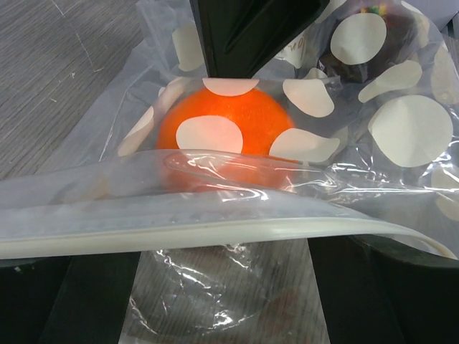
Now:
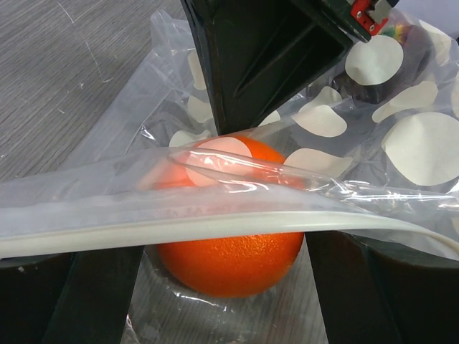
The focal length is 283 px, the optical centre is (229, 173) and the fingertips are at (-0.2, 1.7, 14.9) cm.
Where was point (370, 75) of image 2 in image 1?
[355, 54]
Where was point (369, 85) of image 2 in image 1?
[355, 64]
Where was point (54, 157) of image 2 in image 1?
[48, 143]
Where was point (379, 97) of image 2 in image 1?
[365, 77]
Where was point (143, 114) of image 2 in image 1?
[134, 102]
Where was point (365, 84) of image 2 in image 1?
[350, 64]
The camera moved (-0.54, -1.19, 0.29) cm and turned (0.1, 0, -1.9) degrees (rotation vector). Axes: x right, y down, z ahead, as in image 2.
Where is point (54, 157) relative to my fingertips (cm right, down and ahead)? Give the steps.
Match in image 1: (48, 143)
Lens distortion: small
With the camera's turn undone = (48, 143) rotated by (-0.1, 0, 1.9) degrees = (49, 138)
Disparity in y = 138 − 157 = -19 px
Pixels from centre = 138 − 173 = -35 px
Depth = (focal length × move down − pixels from centre × move ahead) / disparity = (283 × (-1.19) − (-35) × 0.29) / (-19) = (-336.77 − (-10.15)) / (-19) = -326.62 / (-19) = 17.2 cm
Right of the camera ≈ -10.8 cm
Down from the camera ≈ -1.0 cm
Offset = (right, down, depth) − fingertips = (-10.8, -1.0, 17.2) − (-0.2, 1.7, 14.9) = (-10.6, -2.7, 2.3) cm
If I closed now, would that point be between the fingertips? no
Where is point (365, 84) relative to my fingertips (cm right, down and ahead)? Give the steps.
Match in image 1: (350, 64)
Lens distortion: too large to triangulate
Estimated depth ≈ 14.9 cm
Right of the camera = (x − centre x) × depth / focal length = (365 − 229) × 14.9 / 283 = 7.2 cm
Down from the camera = (y − centre y) × depth / focal length = (84 − 173) × 14.9 / 283 = -4.7 cm
Offset = (right, down, depth) − fingertips = (7.2, -4.7, 14.9) − (-0.2, 1.7, 14.9) = (7.4, -6.4, 0.0) cm
If I closed now, would that point be between the fingertips? no
